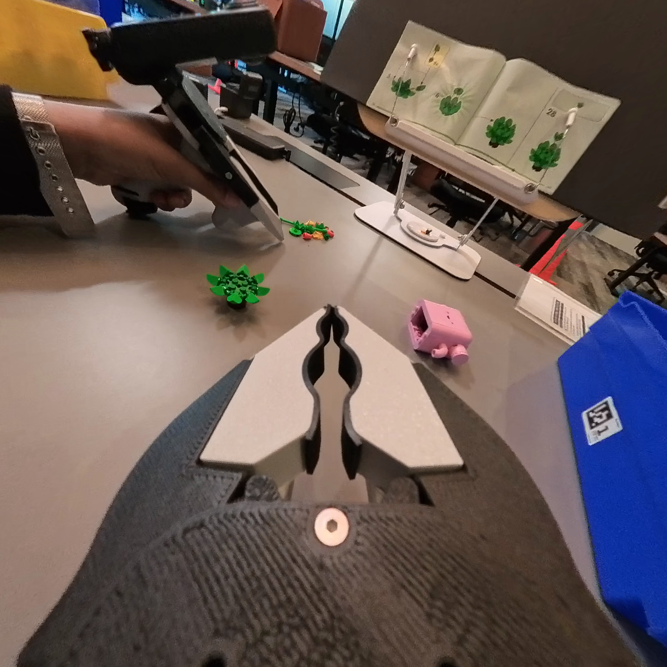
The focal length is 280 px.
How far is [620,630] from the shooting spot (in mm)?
162

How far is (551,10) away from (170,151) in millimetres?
437

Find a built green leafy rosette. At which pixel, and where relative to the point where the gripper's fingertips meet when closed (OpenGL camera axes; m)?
(238, 285), offset (-0.079, 0.025, -0.079)

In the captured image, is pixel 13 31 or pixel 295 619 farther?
pixel 13 31

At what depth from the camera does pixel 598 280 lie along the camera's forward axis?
11.510ft

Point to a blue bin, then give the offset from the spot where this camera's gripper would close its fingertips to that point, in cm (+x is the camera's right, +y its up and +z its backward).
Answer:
[620, 451], offset (21.3, -10.2, -5.5)

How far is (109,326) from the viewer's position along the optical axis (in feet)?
0.625

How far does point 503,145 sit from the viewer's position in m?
0.341

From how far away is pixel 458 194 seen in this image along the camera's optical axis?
189.9cm

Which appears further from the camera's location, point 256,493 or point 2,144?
point 2,144

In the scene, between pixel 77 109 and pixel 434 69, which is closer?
pixel 77 109

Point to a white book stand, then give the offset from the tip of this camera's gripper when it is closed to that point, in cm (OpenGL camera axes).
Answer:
(426,231), offset (16.4, 16.7, -34.3)

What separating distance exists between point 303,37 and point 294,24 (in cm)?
12.5

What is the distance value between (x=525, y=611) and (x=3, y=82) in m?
0.666

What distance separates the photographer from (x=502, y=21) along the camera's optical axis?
0.325m

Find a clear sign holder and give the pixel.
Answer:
[556, 314]

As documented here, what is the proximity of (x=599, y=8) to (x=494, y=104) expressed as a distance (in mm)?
120

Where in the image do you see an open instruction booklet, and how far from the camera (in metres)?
[487, 108], 0.340 metres

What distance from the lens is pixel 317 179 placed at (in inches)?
22.20

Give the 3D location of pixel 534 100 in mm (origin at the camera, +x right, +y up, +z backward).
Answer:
(234, 271, -326)

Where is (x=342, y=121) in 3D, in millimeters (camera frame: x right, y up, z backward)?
(57, 1310, -1731)

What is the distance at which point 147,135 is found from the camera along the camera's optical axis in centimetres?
22.4

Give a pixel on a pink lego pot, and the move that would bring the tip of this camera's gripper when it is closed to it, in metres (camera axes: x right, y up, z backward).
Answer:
(438, 330), offset (0.097, -0.012, -0.105)
